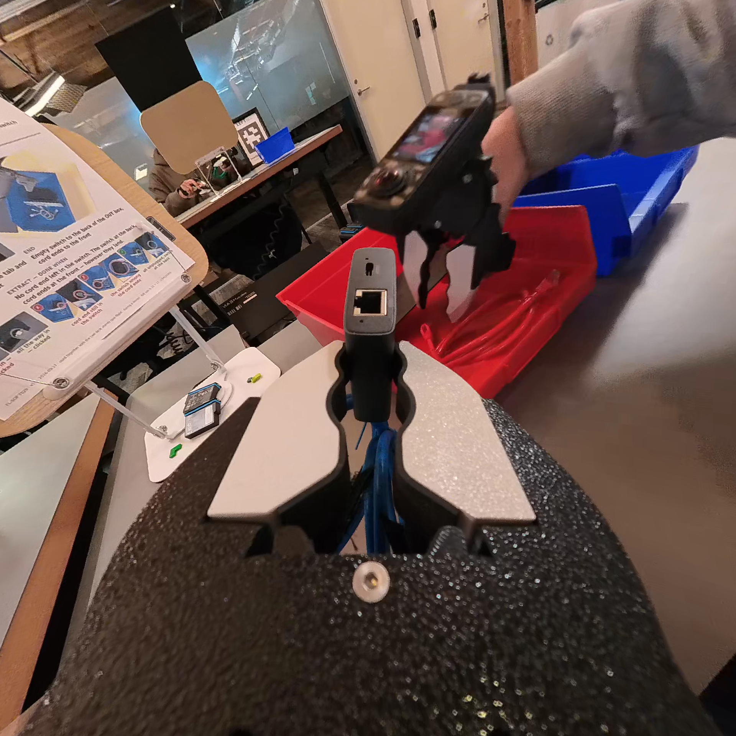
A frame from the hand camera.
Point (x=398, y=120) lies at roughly 386.2 cm from the camera.
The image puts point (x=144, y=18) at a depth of 104.5 cm.
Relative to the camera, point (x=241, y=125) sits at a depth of 220.4 cm.
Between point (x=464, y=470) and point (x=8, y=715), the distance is 41.9 cm.
